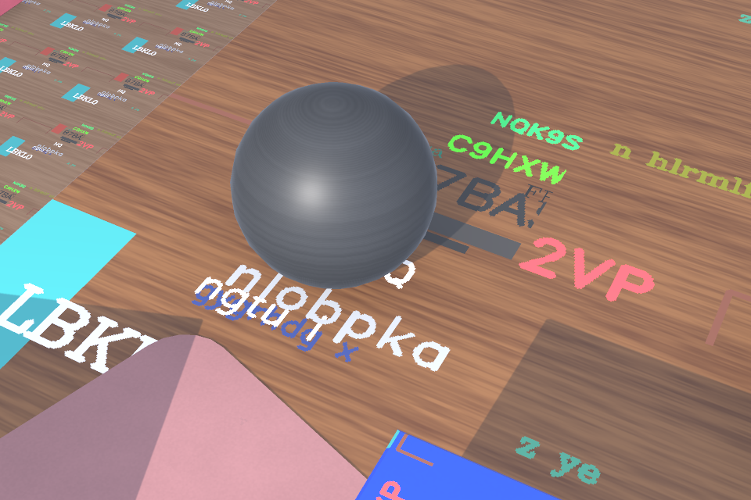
what's the real distance point <300, 264> to the ball near <334, 185> approx. 25mm
camera to the ball near <334, 185> distance pls approx. 260mm
Guess how far point <256, 190> is from the lens. approx. 267mm
For point <253, 166> and point <436, 146>, whose distance to the camera is larger? point <436, 146>
What is the depth value of point <483, 484>? approx. 190mm
